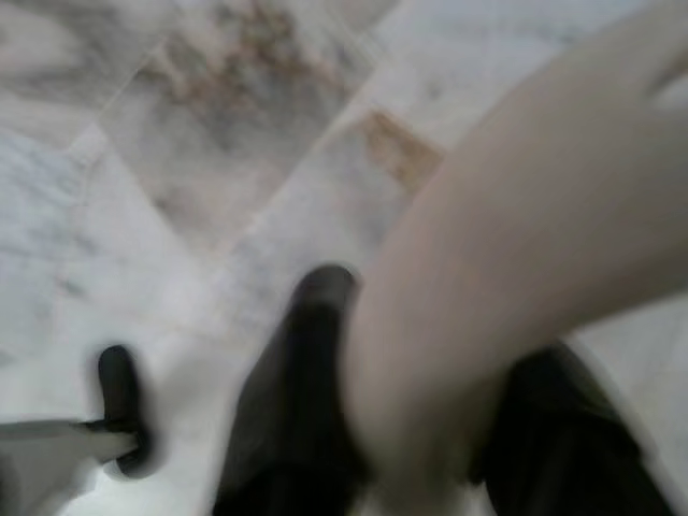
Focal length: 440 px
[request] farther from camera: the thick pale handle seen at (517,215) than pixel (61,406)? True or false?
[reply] false
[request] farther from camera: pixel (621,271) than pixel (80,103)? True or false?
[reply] false
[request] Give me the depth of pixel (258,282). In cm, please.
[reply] approx. 65.1cm
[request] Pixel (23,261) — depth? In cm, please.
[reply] approx. 66.3cm
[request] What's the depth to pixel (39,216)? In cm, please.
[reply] approx. 66.9cm
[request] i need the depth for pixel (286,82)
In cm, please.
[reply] approx. 68.9cm
